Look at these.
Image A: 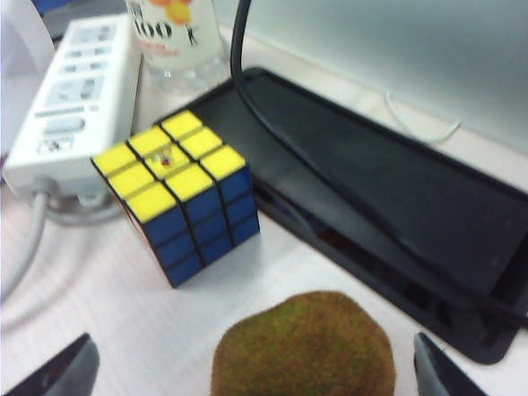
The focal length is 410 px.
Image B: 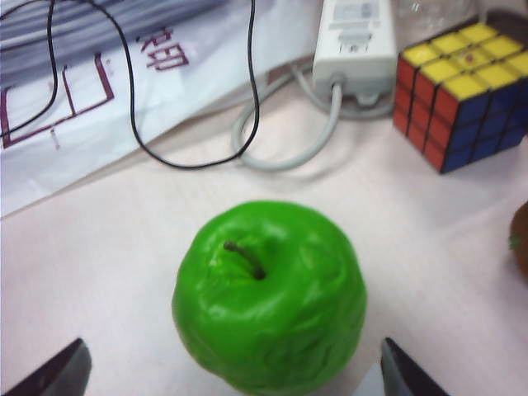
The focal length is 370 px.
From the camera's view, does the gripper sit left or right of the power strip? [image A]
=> right
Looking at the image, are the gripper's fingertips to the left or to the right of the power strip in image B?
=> left
